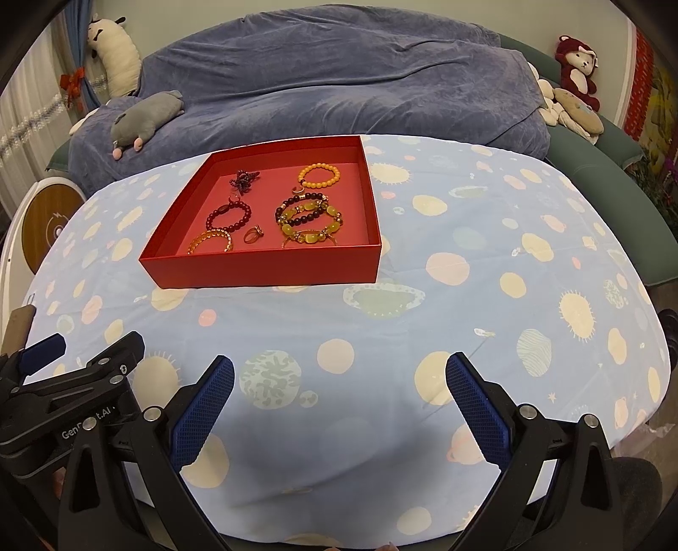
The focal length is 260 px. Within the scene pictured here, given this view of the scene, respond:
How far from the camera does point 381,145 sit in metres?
0.433

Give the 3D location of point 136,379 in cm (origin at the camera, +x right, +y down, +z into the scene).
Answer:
(-20.1, 9.2, 18.8)

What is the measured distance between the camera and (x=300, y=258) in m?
0.217

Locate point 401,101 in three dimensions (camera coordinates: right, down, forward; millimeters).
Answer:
(232, -698, 802)

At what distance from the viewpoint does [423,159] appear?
0.403m

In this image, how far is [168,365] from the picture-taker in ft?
0.652

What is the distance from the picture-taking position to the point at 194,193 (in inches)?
12.45

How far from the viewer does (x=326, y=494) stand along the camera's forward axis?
5.51 inches

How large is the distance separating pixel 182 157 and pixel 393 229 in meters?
0.938

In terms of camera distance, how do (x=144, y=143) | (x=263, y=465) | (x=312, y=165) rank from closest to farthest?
(x=263, y=465) → (x=312, y=165) → (x=144, y=143)

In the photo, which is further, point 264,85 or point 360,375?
point 264,85

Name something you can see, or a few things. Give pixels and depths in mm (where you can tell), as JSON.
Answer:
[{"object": "gold bangle", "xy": [211, 240]}, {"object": "red box", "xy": [263, 266], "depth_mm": 223}, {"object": "orange bead bracelet", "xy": [320, 176]}, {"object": "ring", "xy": [252, 234]}, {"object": "dark red bead bracelet", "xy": [229, 215]}, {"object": "red plush", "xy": [578, 68]}]

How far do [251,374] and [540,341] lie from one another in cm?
26.8

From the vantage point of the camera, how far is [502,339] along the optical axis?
0.669 feet

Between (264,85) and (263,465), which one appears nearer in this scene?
(263,465)

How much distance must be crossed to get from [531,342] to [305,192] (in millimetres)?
326

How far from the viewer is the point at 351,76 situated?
3.073 ft

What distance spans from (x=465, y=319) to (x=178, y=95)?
155.6 centimetres
